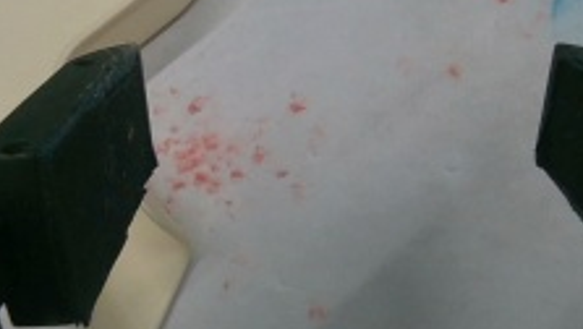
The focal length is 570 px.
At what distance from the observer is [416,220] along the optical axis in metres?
0.142

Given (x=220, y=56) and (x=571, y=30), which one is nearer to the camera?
(x=571, y=30)

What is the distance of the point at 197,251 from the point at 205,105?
46mm

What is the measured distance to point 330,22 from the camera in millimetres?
176

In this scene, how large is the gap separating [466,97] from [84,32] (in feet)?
0.377

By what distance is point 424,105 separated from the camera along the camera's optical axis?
0.155 meters

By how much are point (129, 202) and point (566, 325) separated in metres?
0.095

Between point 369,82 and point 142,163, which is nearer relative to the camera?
point 142,163

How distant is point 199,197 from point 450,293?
72 millimetres

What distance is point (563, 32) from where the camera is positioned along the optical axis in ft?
0.503

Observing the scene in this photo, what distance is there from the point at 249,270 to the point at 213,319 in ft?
0.049

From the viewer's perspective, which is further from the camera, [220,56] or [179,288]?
[220,56]

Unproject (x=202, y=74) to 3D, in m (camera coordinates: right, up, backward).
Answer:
(-0.028, 0.029, -0.181)

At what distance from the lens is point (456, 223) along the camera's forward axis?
14.0cm

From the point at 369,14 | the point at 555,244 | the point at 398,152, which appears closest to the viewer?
the point at 555,244

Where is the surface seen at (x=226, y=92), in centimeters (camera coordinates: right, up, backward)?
(-2.0, 2.2, -17.5)

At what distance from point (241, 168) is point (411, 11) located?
70 mm

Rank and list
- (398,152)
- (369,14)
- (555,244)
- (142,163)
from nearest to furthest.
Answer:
(142,163) < (555,244) < (398,152) < (369,14)

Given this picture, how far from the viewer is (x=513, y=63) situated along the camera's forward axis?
153 mm

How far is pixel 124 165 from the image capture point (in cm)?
9.7

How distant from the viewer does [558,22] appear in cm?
15.5

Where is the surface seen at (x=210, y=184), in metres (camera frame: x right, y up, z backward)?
(-0.023, -0.005, -0.162)

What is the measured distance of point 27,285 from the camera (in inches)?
3.07
